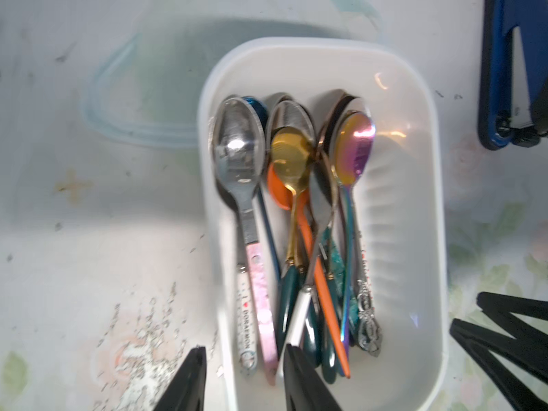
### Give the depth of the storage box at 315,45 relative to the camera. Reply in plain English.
The storage box at 315,45 lies at roughly 5.8 inches from the camera.

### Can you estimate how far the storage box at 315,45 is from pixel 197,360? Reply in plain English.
A string stretched from pixel 197,360 to the storage box at 315,45 would measure 6.6 inches.

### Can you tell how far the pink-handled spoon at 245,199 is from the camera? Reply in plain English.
Along the camera's viewing axis, the pink-handled spoon at 245,199 is 7.0 inches out.

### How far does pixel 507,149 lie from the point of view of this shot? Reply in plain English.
The camera is separated from pixel 507,149 by 11.7 inches.

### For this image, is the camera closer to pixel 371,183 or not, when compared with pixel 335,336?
nope

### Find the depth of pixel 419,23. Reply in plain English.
Pixel 419,23 lies at roughly 10.2 inches from the camera.

